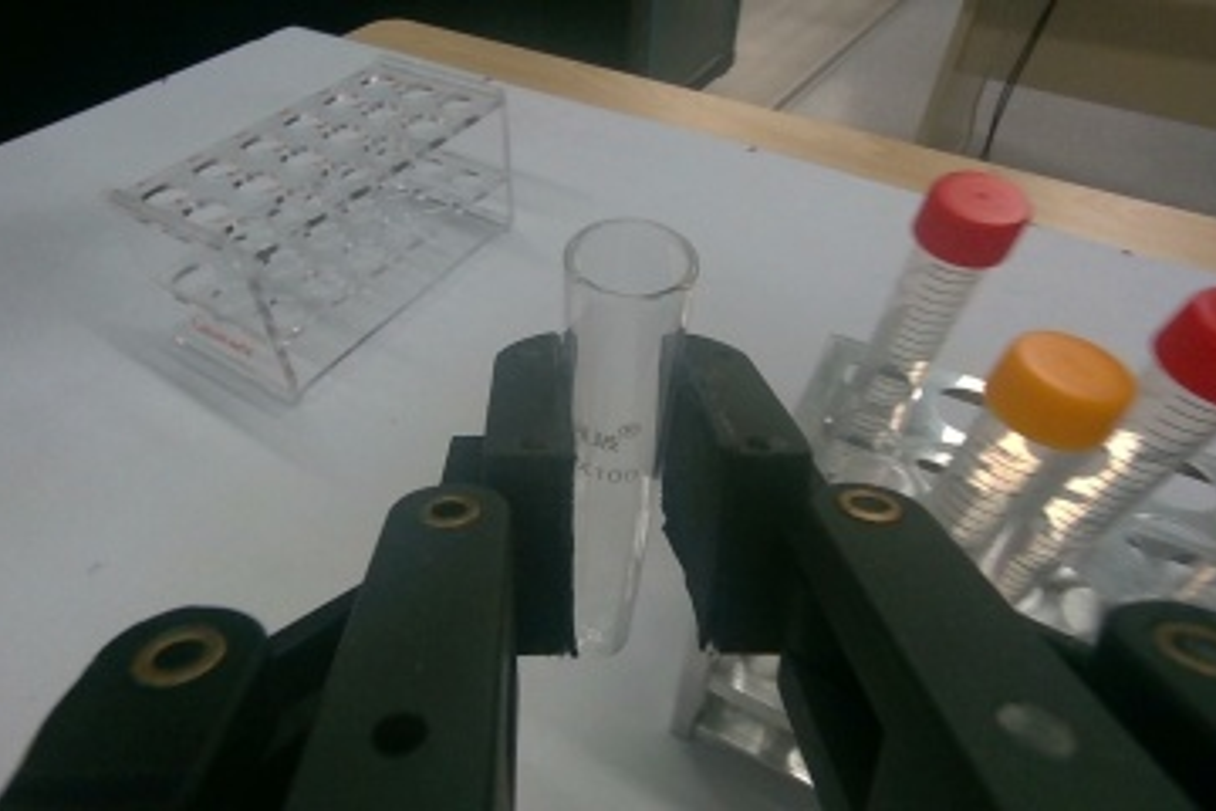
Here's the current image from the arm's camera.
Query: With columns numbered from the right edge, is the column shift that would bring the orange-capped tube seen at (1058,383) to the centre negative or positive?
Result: positive
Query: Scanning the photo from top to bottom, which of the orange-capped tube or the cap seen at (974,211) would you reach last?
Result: the orange-capped tube
